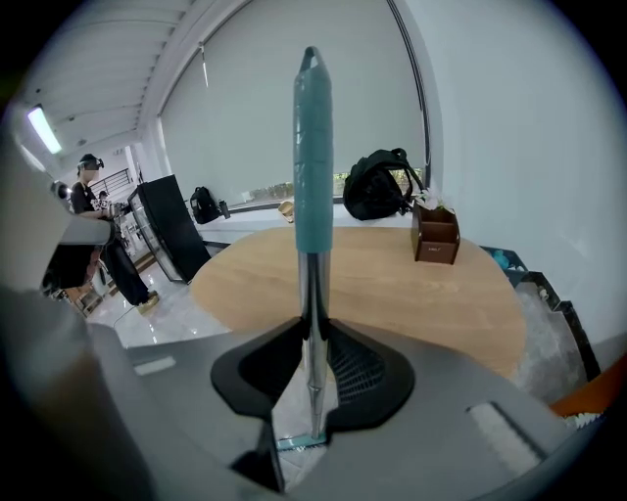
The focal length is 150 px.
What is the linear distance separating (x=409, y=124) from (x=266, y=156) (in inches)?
41.16

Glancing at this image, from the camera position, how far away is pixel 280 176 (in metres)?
1.137

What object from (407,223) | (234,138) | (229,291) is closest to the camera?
(229,291)

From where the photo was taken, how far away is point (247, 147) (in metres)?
1.086

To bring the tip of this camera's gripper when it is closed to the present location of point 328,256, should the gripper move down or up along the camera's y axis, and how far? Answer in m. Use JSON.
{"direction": "up", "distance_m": 0.047}

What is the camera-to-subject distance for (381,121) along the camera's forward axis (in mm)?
669

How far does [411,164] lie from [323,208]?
1001 millimetres

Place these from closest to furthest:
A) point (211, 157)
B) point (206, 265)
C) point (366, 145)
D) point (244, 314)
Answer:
point (244, 314)
point (206, 265)
point (366, 145)
point (211, 157)

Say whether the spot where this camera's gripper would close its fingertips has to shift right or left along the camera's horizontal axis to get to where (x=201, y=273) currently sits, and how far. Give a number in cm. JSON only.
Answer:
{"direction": "left", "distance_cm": 44.3}

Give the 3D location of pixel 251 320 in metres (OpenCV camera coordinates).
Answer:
(-0.139, 0.155, 0.282)

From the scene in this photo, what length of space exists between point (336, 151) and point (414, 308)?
3.252ft

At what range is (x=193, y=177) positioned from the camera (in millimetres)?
1623

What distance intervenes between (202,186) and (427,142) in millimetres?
2435

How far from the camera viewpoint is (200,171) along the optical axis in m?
1.502

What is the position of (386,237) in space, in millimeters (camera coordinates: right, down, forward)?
(234, -36, 467)

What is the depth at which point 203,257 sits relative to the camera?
1423 mm

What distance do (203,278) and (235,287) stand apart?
194 millimetres

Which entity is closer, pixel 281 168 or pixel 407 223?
pixel 407 223

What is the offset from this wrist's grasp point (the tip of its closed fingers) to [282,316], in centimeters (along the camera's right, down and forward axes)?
(-6.1, 8.6, 17.4)

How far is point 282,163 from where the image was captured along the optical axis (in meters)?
1.064

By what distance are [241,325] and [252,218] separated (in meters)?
1.212

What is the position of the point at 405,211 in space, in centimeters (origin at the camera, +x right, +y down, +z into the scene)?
(47.6, -19.5, 71.3)

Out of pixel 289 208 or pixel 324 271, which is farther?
pixel 289 208

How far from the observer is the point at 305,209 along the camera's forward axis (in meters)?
0.081

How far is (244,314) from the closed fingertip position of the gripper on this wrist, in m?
0.265

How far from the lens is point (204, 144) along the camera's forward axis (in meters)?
1.238
